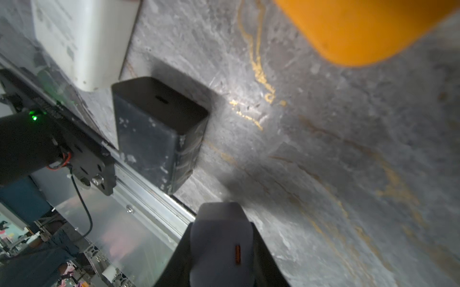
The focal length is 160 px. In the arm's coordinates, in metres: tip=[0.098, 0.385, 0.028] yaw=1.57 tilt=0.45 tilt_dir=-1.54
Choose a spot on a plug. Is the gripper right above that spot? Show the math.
Plug: at (148, 129)
Going straight down, the gripper lands at: (239, 203)
Offset right in the image ≈ -0.039 m
Offset up in the image ≈ 0.057 m
Image right, in the arm's axes = (cos(yaw), sin(yaw)) = (cos(1.57), sin(1.57)) = (0.001, 1.000)
Image up, in the arm's axes = (-sin(yaw), cos(yaw)) = (-1.000, 0.001)
Move = offset right × image right + offset up × image up = -0.039 × (0.001, 1.000) + 0.057 × (-1.000, 0.001) = (-0.057, -0.039) m
New position = tip + move = (0.098, 0.385) + (-0.057, -0.039) = (0.041, 0.346) m
Distance to move = √((-0.057)² + (-0.039)²) = 0.069 m
Lined up (within 0.02 m)? 0.069 ≥ 0.02, so no
